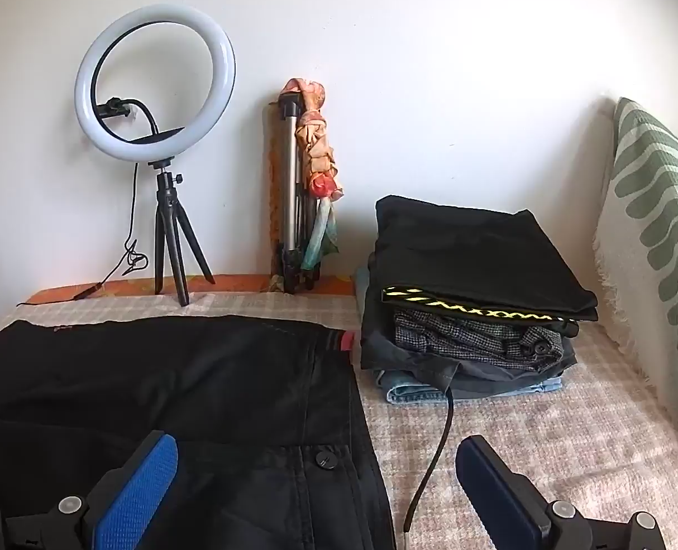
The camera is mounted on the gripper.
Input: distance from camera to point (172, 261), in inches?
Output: The camera is 19.0 inches from point (172, 261).
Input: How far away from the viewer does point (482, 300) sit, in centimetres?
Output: Somewhere near 29.9 centimetres.
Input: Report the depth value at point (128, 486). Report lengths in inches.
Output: 2.4 inches or so.
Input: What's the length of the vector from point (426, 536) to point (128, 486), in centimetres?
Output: I get 22.0 centimetres.
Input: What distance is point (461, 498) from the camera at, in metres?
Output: I'd say 0.218 metres.
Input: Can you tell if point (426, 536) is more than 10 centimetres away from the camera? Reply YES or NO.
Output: YES
